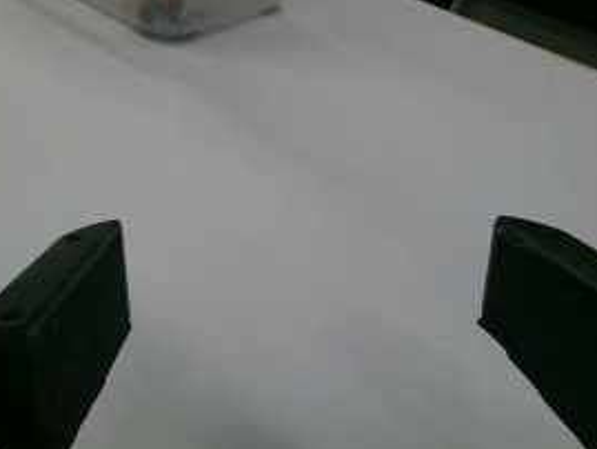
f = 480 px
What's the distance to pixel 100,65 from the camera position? 9.6 in
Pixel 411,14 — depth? 15.9 in
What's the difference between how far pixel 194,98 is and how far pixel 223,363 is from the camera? 3.9 in
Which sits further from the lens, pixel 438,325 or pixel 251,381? pixel 438,325
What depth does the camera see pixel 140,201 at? 7.1 in
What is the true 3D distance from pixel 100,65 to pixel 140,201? 4.2 in
